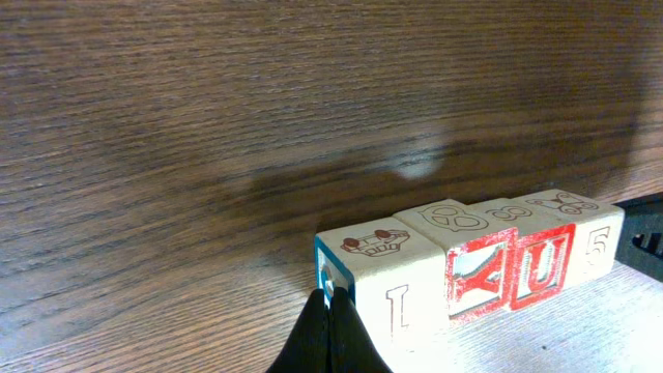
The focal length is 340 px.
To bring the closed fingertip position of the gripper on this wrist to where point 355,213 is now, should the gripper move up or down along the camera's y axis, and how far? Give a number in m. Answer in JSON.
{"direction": "up", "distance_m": 0.024}

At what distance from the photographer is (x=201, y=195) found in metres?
0.097

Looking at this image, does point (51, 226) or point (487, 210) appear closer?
point (51, 226)

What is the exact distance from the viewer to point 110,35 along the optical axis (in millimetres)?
79

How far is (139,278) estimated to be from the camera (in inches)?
3.74

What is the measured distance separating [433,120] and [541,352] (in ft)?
0.566

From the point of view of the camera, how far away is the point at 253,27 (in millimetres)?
92

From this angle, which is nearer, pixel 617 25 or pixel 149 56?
pixel 149 56

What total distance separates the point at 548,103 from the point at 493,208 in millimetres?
56

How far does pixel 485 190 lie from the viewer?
5.73 inches

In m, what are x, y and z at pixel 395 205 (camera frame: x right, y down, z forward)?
(0.024, 0.007, 0.127)

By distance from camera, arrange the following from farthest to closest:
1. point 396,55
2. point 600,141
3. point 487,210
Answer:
point 600,141 > point 487,210 > point 396,55

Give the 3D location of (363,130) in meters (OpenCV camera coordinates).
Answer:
(0.010, -0.019, 0.114)

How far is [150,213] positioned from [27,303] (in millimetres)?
36

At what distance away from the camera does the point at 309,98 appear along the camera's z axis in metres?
0.103

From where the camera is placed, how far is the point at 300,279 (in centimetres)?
11.8

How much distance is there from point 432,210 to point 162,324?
9.9 centimetres

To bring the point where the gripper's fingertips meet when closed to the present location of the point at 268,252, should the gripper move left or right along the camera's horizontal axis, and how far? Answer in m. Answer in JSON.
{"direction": "left", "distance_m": 0.020}

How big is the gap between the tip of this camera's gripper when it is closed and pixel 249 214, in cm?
3.6

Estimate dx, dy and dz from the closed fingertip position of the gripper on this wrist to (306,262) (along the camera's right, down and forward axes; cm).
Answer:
(-0.8, -0.8, 2.2)

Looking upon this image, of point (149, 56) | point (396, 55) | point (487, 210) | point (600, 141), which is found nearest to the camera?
point (149, 56)

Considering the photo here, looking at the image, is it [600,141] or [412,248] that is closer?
[412,248]

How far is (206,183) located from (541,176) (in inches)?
5.91

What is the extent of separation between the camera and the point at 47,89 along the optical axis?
7.7cm

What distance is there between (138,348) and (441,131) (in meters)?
0.125

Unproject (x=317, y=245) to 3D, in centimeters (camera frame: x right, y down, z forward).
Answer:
(-0.5, 1.9, 11.3)

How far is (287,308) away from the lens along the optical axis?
118mm
